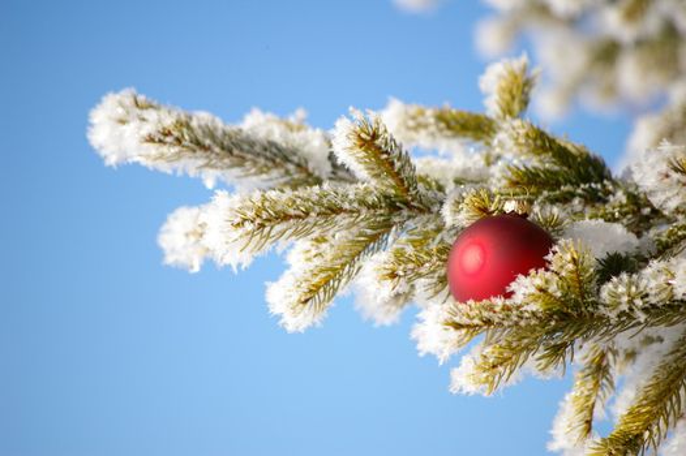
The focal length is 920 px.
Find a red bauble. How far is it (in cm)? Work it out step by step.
Location: (494, 256)
Edges: (447, 283), (541, 228)
Size in pixels = √((541 − 447)² + (283 − 228)²) = 109 px
Actual size ≈ 5.5 cm
Depth = focal length × actual size / size in pixels = 920 × 5.5 / 109 = 46.4 cm
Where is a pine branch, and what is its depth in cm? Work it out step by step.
Location: (196, 145)
Edges: (91, 119), (326, 176)
Size in pixels = √((326 − 91)² + (176 − 119)²) = 242 px
Actual size ≈ 15.1 cm
Depth = focal length × actual size / size in pixels = 920 × 15.1 / 242 = 57.4 cm
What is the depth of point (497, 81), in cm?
72.7
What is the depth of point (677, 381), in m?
0.480
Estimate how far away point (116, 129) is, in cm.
56.4
